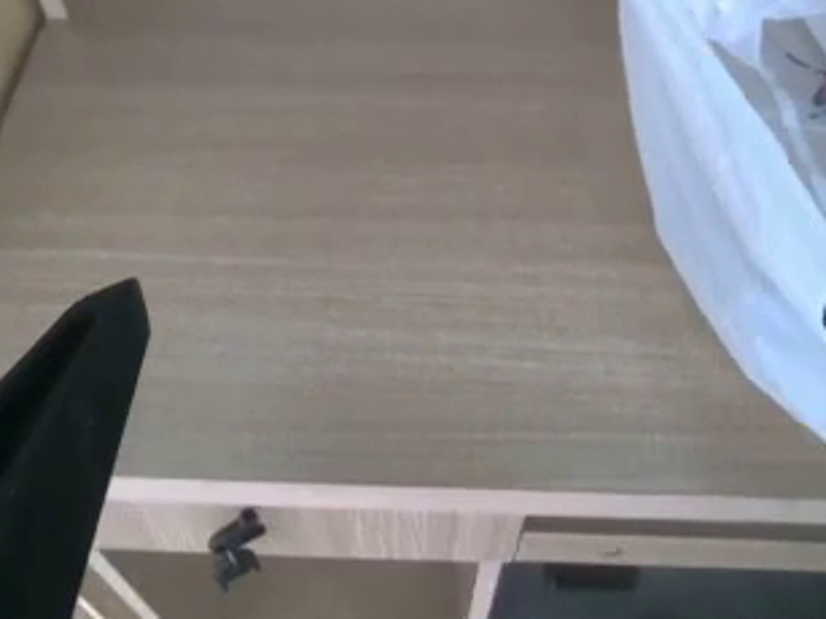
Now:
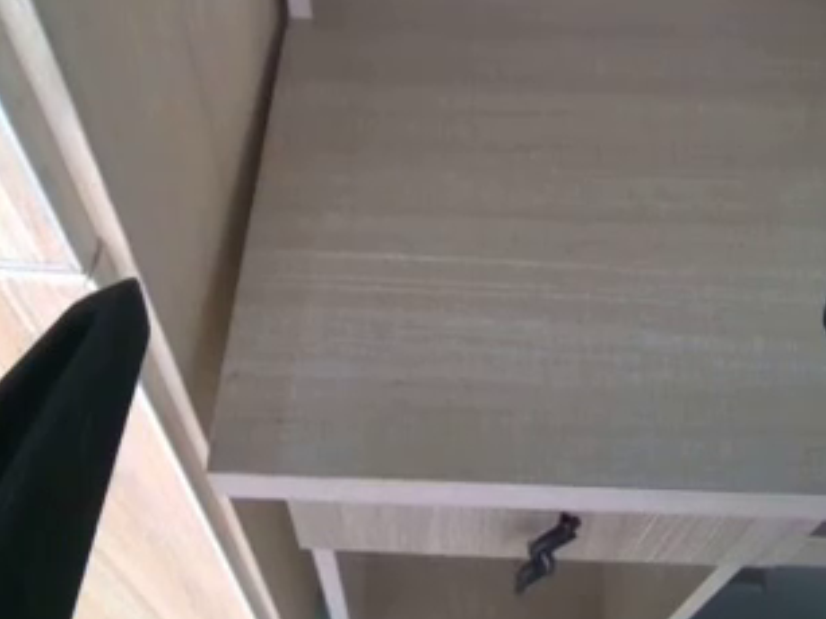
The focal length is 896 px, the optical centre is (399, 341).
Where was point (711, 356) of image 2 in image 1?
[390, 349]
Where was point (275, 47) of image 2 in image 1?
[26, 47]
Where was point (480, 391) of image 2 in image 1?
[149, 385]
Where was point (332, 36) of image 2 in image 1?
[87, 36]
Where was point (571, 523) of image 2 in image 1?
[251, 518]
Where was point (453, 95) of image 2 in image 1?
[192, 94]
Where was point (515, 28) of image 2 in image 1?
[269, 27]
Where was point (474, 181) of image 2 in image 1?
[193, 179]
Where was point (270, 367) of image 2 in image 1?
out of view
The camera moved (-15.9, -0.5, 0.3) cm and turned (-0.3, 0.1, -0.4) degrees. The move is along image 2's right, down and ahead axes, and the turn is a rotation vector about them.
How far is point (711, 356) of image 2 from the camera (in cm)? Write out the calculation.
Match in image 1: (390, 349)
Lens distortion: small
Corrected for the turn = (390, 349) rotated by (0.3, -0.1, 0.4) degrees = (388, 344)
Shift in x = 388 − 711 = -323 px
Pixels from centre = 388 − 399 = -11 px
Depth = (focal length × move right − pixels from centre × move ahead) ÷ shift = (896 × (-15.9) − (-11) × 0.3) ÷ (-323) = (-14246.4 − (-3.3)) ÷ (-323) = -14243.1 ÷ (-323) = 44.1 cm
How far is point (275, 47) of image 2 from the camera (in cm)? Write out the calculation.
Match in image 1: (26, 47)
Lens distortion: small
Corrected for the turn = (26, 47) rotated by (0.3, -0.1, 0.4) degrees = (26, 39)
Shift in x = 26 − 275 = -249 px
Pixels from centre = 26 − 399 = -373 px
Depth = (focal length × move right − pixels from centre × move ahead) ÷ shift = (896 × (-15.9) − (-373) × 0.3) ÷ (-249) = (-14246.4 − (-111.9)) ÷ (-249) = -14134.5 ÷ (-249) = 56.8 cm
